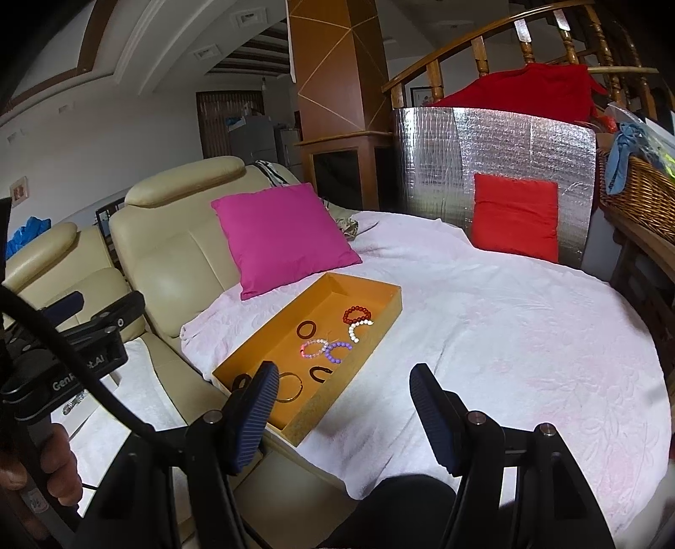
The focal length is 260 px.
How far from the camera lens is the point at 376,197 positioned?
1.206m

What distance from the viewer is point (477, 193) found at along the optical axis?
39.51 inches

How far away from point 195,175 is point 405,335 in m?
0.917

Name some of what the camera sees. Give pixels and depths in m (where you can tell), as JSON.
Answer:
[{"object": "purple bracelet", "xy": [338, 351]}, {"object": "white cloth", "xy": [506, 321], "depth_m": 0.491}]

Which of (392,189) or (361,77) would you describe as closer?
(361,77)

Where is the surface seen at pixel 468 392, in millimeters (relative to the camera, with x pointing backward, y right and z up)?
(-369, 207, -155)

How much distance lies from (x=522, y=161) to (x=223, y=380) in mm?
1356

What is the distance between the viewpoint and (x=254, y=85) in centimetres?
372.2

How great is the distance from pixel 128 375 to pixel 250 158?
4433 millimetres

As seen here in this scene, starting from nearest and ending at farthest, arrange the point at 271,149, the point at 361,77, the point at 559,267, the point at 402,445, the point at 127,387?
1. the point at 402,445
2. the point at 127,387
3. the point at 559,267
4. the point at 361,77
5. the point at 271,149

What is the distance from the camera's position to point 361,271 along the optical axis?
800mm

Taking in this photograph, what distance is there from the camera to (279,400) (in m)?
0.419

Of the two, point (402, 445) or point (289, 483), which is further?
point (289, 483)

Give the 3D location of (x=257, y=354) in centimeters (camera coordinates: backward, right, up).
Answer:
(-51.0, -17.6, -11.7)

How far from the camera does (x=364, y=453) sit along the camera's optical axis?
1.150 feet

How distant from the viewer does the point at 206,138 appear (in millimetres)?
3485

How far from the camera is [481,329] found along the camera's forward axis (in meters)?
0.489

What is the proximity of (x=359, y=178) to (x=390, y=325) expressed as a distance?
891 mm
